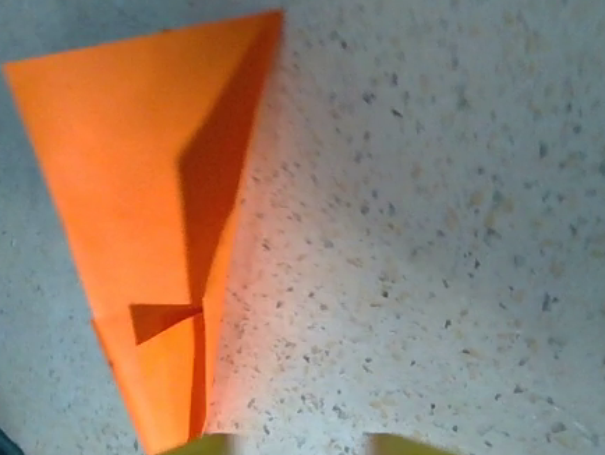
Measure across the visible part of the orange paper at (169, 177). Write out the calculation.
Real size ≈ 13.5 cm
Endpoints: (141, 38), (211, 385)
Size in pixels = √((211 − 141)² + (385 − 38)²) = 354 px
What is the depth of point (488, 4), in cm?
14.4
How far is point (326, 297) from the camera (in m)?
0.185
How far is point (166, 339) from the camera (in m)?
0.215
